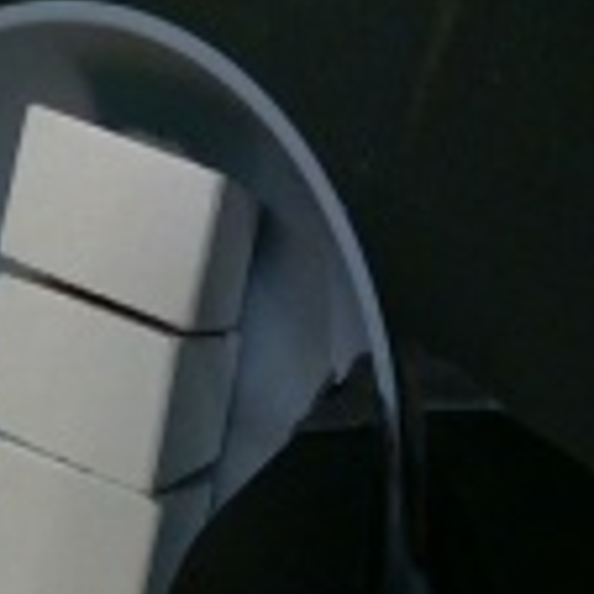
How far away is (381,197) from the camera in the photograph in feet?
0.543

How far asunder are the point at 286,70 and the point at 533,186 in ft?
0.173

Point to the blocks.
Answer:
[97,465]

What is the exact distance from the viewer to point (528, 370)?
0.524 feet

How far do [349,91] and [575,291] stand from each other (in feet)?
0.177

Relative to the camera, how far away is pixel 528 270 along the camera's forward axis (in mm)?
160

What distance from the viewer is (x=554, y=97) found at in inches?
6.30

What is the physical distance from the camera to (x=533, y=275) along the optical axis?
160mm

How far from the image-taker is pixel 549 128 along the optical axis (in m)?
0.160

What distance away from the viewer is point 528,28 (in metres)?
0.161

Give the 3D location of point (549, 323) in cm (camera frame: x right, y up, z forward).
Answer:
(5.0, -0.4, 15.9)

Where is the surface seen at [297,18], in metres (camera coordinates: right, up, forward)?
(0.000, 0.043, 0.169)

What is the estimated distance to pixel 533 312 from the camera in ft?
0.524
